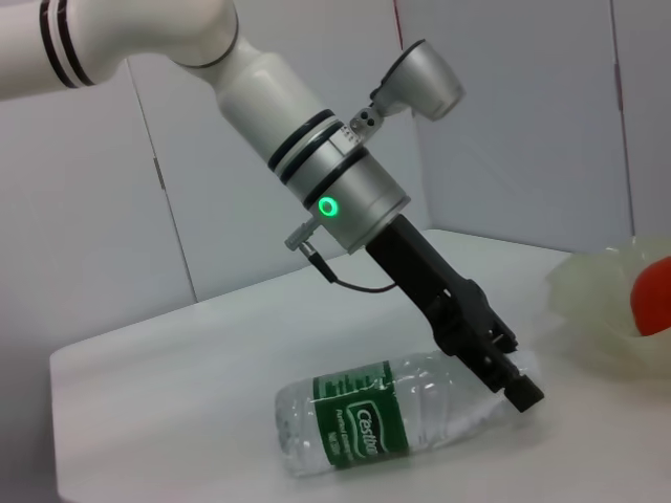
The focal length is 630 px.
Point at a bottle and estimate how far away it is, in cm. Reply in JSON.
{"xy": [413, 403], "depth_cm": 41.8}
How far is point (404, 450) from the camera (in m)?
0.43
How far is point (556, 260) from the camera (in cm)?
76.2
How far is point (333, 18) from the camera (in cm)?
91.7
